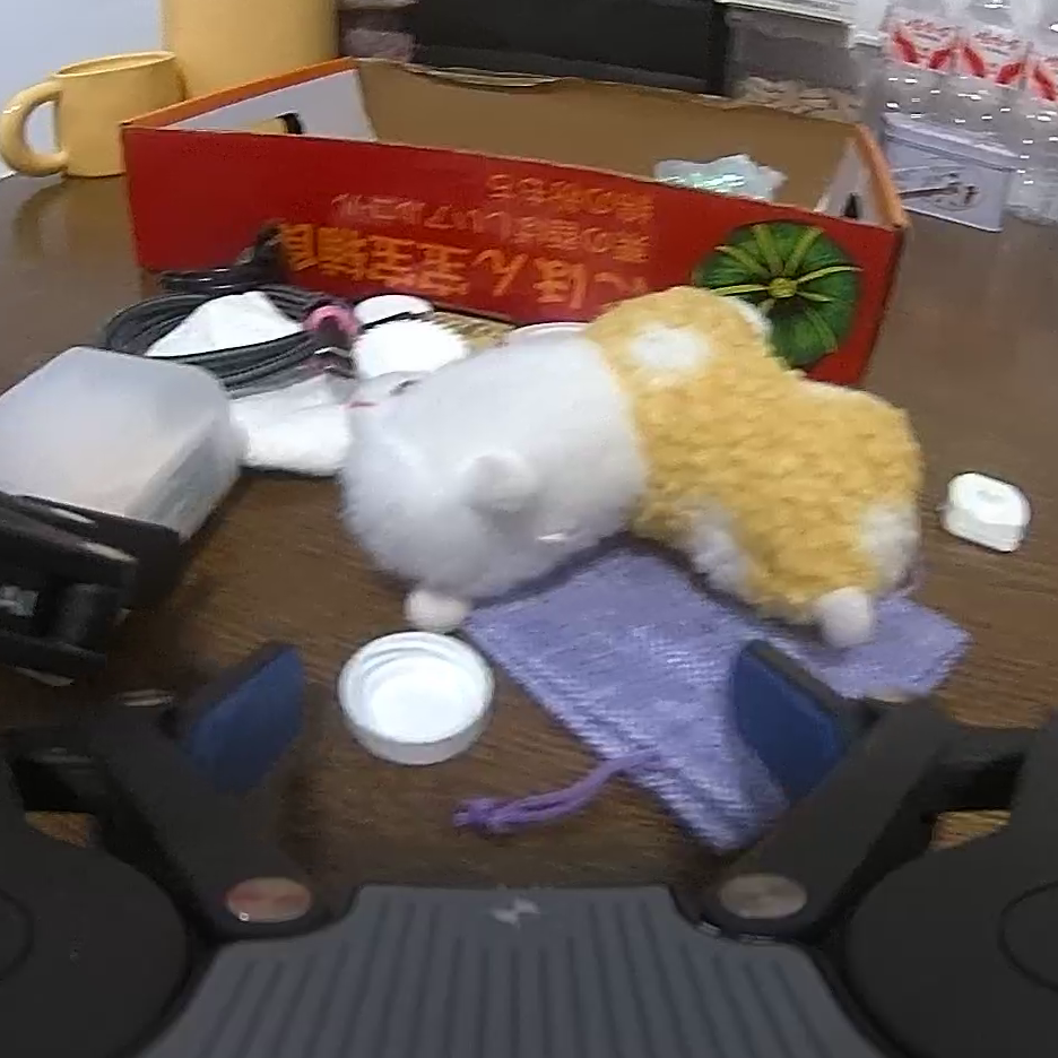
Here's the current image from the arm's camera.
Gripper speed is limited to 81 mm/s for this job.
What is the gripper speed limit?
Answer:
81 mm/s
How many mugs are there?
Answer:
There is one mug.
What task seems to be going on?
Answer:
The open gripper seems to be reaching toward items on a cluttered table, perhaps to pick one up.
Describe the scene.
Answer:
A gripper with blue pads faces a cluttered dark wooden table. A white and yellow plush toy lies partly on a purple drawstring pouch, near a white cap and a coiled black cable. Behind them are a red cardboard box, a yellow mug and some clear plastic bottles.
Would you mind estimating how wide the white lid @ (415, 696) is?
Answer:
3 centimetres
